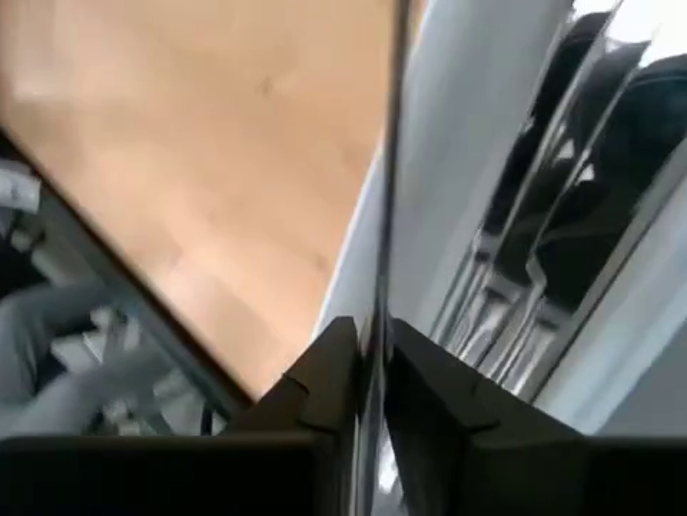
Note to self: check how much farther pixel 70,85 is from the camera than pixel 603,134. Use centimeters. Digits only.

16.8

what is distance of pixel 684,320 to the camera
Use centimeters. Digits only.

12.0

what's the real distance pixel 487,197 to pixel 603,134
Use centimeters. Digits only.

3.2

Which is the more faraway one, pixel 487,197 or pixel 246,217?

pixel 246,217

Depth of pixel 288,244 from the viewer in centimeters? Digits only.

20.2

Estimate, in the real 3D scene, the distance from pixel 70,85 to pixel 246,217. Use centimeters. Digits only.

17.2

